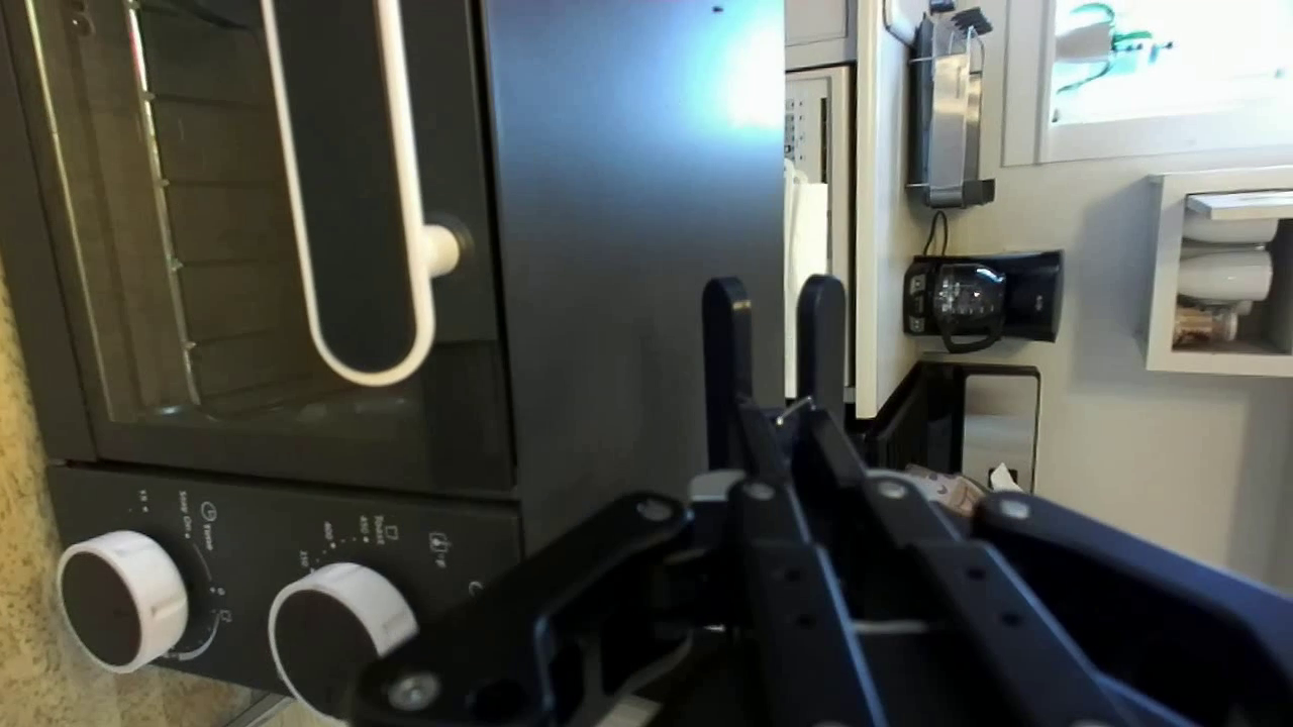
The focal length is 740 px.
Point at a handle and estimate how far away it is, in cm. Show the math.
Pixel: (375, 253)
Opposite edges: (290, 198), (419, 177)
Span in pixels = sqrt((419 - 290)**2 + (198 - 177)**2) = 131 px
Physical span ~ 2.5 cm
Distance from the camera = focal length * physical span / span in pixels = 740 * 2.5 / 131 = 14.1 cm
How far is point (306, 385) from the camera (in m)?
0.220
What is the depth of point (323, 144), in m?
0.136
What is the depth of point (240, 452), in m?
0.223
